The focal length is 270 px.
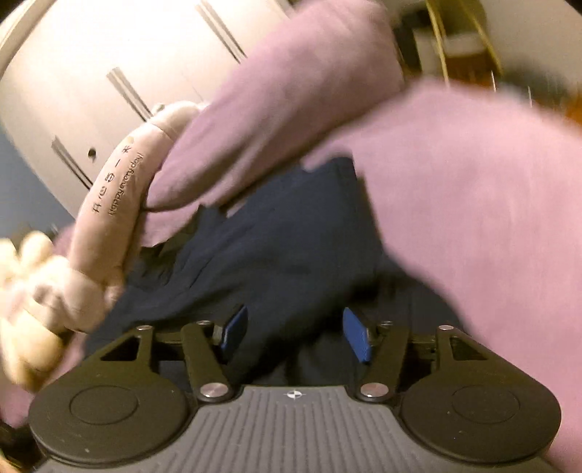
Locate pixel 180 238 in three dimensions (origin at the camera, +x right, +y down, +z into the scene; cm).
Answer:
(-19.4, -1.6, 44.3)

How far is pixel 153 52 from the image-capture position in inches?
53.59

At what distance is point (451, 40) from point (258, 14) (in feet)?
4.37

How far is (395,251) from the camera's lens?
0.21 meters

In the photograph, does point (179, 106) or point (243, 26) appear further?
point (243, 26)

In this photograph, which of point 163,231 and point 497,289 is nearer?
point 497,289

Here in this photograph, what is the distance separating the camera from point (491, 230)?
0.17 m

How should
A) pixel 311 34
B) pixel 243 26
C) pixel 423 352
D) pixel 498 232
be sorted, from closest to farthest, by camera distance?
pixel 423 352 → pixel 498 232 → pixel 311 34 → pixel 243 26

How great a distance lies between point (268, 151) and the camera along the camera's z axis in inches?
15.87

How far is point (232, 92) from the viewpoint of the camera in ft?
1.33

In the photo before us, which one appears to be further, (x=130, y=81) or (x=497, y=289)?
(x=130, y=81)

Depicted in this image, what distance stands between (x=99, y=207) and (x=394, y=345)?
22.37 inches

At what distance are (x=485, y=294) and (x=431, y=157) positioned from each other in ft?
0.57

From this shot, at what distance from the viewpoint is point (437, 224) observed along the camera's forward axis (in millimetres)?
201

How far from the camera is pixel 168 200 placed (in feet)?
1.53

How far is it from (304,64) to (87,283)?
58.4 centimetres

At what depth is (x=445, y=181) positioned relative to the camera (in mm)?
225

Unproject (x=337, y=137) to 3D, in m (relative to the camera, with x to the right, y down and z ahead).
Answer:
(0.071, -0.174, 0.401)

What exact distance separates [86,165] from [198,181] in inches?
82.24

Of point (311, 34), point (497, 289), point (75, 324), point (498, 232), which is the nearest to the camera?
point (497, 289)

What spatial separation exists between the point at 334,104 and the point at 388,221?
0.24m

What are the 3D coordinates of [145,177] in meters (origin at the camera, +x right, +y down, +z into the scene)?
(-0.300, -0.142, 0.483)

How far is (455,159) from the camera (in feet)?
0.77
